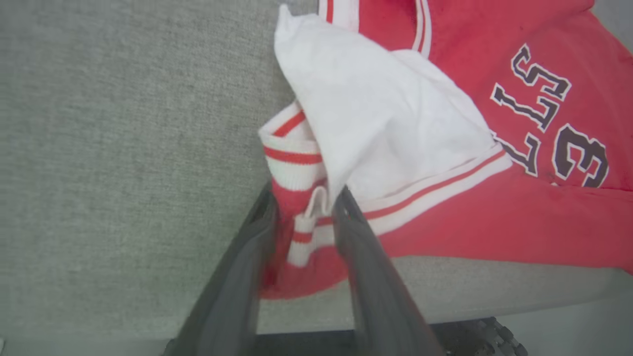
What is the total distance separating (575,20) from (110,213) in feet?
1.207

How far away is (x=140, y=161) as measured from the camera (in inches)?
4.18

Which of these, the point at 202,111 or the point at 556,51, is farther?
the point at 556,51

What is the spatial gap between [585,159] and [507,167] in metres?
0.102

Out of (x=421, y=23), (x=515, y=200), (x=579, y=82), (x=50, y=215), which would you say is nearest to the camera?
(x=50, y=215)

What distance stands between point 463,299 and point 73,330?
226mm

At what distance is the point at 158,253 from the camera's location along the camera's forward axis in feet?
0.365

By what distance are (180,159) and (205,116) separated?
0.023 m

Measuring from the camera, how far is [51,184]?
3.79 inches

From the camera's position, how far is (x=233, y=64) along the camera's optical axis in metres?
0.117

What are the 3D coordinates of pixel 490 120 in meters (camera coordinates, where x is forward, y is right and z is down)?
(0.164, 0.120, -0.032)

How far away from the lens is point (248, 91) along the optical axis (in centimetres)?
11.9

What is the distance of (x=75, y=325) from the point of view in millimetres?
102

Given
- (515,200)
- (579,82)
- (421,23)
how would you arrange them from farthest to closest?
(579,82) > (515,200) > (421,23)

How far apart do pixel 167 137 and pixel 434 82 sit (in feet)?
0.449

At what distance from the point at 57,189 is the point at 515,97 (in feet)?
0.888

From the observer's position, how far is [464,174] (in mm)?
147

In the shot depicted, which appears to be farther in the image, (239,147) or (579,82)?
(579,82)

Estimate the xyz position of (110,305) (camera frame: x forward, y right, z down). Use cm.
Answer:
(10.6, -9.4, 6.3)

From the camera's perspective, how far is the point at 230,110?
0.117m

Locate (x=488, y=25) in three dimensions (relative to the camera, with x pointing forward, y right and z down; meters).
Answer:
(0.158, 0.116, -0.095)

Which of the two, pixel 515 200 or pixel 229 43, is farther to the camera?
pixel 515 200

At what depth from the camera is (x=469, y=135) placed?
137 millimetres
